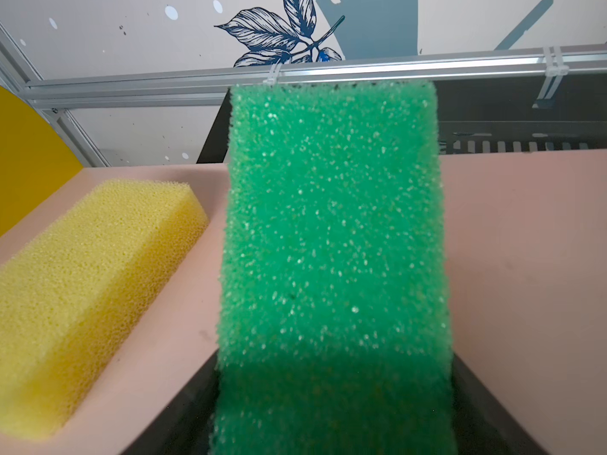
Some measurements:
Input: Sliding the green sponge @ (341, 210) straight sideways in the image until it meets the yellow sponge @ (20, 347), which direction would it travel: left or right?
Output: left
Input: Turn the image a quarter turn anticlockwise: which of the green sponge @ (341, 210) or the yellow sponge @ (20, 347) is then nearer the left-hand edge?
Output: the green sponge
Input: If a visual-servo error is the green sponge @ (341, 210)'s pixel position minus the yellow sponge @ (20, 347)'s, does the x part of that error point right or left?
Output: right
